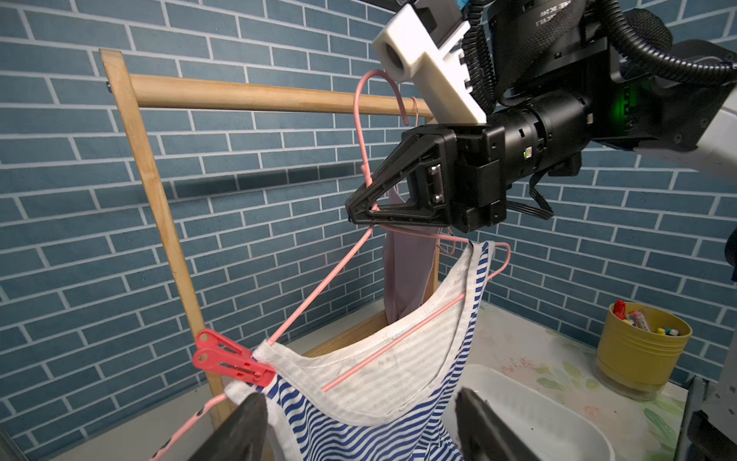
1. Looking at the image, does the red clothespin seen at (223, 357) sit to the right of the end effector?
No
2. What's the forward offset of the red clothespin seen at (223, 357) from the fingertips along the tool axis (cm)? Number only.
5.1
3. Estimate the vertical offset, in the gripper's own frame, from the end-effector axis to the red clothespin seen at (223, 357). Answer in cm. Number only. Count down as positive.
4.1
